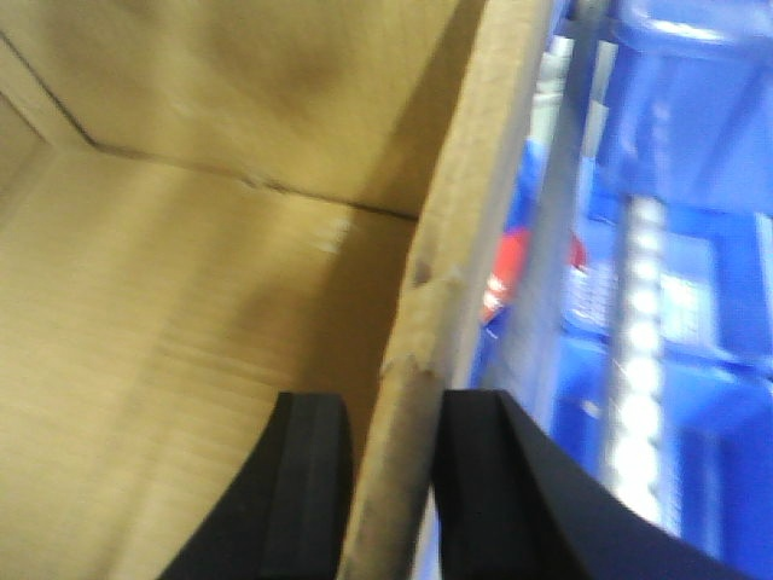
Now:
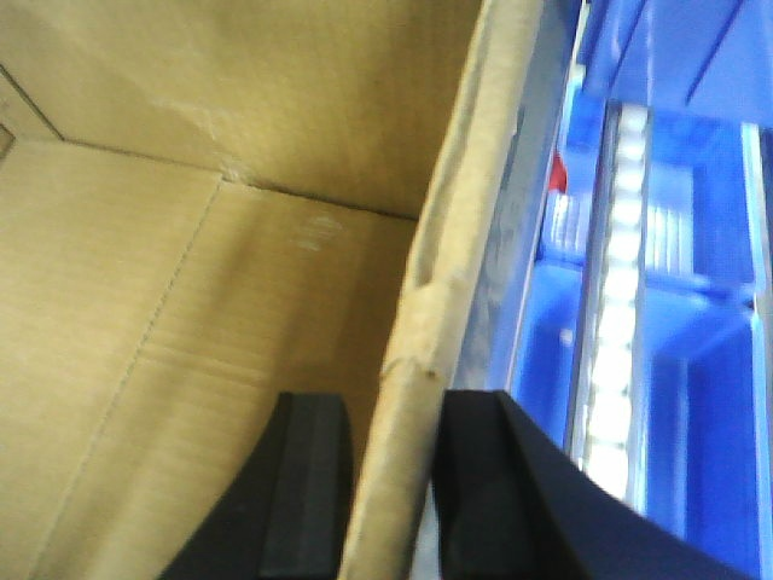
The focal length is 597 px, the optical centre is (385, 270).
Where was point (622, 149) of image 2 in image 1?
[638, 237]
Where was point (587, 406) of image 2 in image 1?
hidden
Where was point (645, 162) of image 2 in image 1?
[661, 249]
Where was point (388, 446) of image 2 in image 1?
moved
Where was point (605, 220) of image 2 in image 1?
[624, 310]
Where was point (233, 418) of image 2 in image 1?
hidden
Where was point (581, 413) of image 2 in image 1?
hidden
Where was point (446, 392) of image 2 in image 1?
on the gripper
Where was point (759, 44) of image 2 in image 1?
[768, 139]
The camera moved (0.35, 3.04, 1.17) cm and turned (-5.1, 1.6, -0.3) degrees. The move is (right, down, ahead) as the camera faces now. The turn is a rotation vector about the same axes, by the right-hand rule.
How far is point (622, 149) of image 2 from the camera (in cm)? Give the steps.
Same point in image 1: (638, 237)
Lens distortion: small
With the camera's turn undone = (638, 237) rotated by (5.1, -1.6, 0.3) degrees = (621, 185)
Shift in y = 185 - 149 = 36 px
Pixels from centre = 185 - 270 = -85 px
Depth = (focal length * move down - pixels from centre * move ahead) / shift = (597 * 3.04 - (-85) * 1.17) / 36 = (1814.88 - (-99.45)) / 36 = 1914.33 / 36 = 53.2 cm
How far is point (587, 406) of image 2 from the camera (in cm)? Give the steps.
Same point in image 1: hidden, so can't triangulate
Estimated depth ≈ 40.8 cm
